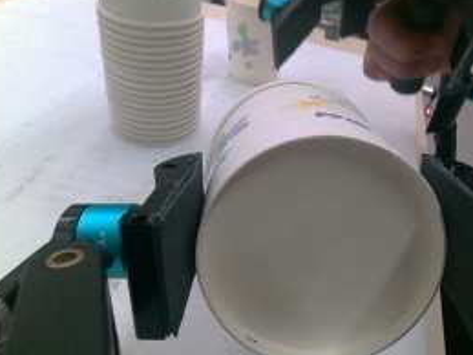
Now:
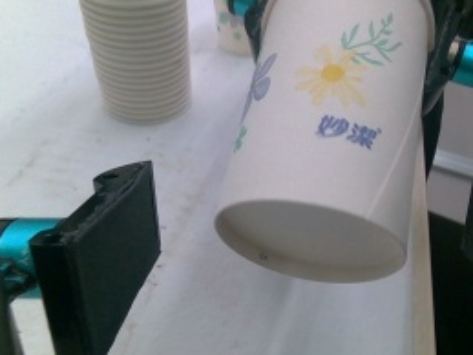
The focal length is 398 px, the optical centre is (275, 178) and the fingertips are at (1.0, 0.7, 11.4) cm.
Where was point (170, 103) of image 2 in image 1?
[180, 125]
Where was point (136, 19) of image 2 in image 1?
[153, 39]
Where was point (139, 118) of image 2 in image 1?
[147, 138]
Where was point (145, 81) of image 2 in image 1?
[156, 102]
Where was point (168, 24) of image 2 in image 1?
[185, 47]
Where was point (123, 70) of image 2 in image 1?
[135, 89]
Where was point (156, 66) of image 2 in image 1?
[169, 88]
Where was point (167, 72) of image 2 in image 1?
[179, 94]
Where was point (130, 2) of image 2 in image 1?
[150, 23]
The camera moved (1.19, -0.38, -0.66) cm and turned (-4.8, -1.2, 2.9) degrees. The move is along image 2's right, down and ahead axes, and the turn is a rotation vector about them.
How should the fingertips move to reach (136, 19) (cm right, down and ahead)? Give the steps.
Same point in image 1: (153, 39)
Lens distortion: small, but there's too little parallax to triangulate reliably
Estimated depth ≈ 25.5 cm
Right of the camera = (x − centre x) × depth ÷ focal length = (136 − 275) × 25.5 ÷ 398 = -8.9 cm
Down from the camera = (y − centre y) × depth ÷ focal length = (19 − 178) × 25.5 ÷ 398 = -10.2 cm
Offset = (right, down, depth) − fingertips = (-8.9, -10.2, 25.5) − (1.0, 0.7, 11.4) = (-9.9, -10.9, 14.1) cm
Would closing now pinch that exact spot? no
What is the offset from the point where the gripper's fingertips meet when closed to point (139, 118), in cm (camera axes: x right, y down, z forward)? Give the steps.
Same point in image 1: (147, 138)
Lens distortion: small
Without the rotation = (147, 138) rotated by (4.8, 1.2, -2.9) degrees = (152, 111)
Parallax in x = 152 − 139 = 13 px
Pixels from centre = 152 − 275 = -123 px
Depth = (focal length × move right − pixels from centre × move ahead) ÷ parallax = (398 × 1.19 − (-123) × (-0.66)) ÷ 13 = (473.62 − 81.18) ÷ 13 = 392.44 ÷ 13 = 30.2 cm
Right of the camera = (x − centre x) × depth ÷ focal length = (139 − 275) × 30.2 ÷ 398 = -10.3 cm
Down from the camera = (y − centre y) × depth ÷ focal length = (118 − 178) × 30.2 ÷ 398 = -4.6 cm
Offset = (right, down, depth) − fingertips = (-10.3, -4.6, 30.2) − (1.0, 0.7, 11.4) = (-11.3, -5.3, 18.8) cm
Would closing now pinch that exact spot? no
